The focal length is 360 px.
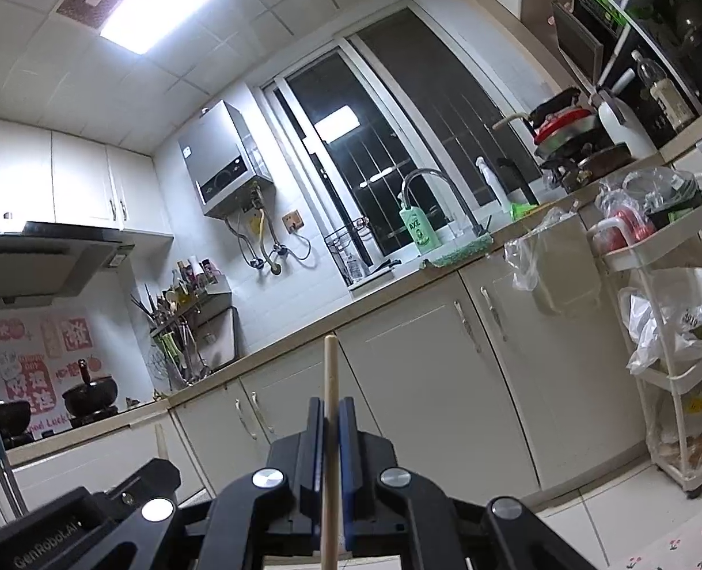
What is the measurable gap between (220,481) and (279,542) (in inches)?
52.26

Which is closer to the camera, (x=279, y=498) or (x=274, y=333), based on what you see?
(x=279, y=498)

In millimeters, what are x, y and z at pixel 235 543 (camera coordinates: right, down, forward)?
(-22, 50, 53)

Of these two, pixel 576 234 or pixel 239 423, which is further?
pixel 239 423

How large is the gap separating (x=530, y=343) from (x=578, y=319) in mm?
142

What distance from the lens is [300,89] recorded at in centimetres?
181.6

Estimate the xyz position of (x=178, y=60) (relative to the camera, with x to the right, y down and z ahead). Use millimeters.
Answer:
(-858, -1199, 1411)

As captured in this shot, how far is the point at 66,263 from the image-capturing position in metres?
1.218

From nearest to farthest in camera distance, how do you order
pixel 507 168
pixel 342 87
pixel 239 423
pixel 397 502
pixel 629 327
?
pixel 397 502, pixel 629 327, pixel 239 423, pixel 507 168, pixel 342 87

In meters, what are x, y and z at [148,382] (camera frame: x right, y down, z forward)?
(-1.133, 0.524, 1.695)

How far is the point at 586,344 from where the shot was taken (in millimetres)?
733

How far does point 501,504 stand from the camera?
0.206 ft

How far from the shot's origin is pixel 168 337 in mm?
1635

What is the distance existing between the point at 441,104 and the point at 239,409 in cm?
160.1

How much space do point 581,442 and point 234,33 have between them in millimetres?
2228

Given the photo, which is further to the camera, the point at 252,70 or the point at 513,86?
the point at 252,70

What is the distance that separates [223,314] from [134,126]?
1.270 m

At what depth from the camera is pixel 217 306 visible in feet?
5.534

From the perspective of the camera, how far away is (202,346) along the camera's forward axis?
64.02 inches

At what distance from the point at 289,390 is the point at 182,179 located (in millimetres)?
1508

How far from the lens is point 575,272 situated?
0.662 meters

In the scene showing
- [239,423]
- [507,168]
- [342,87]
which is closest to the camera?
[239,423]

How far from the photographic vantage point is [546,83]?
4.000 feet
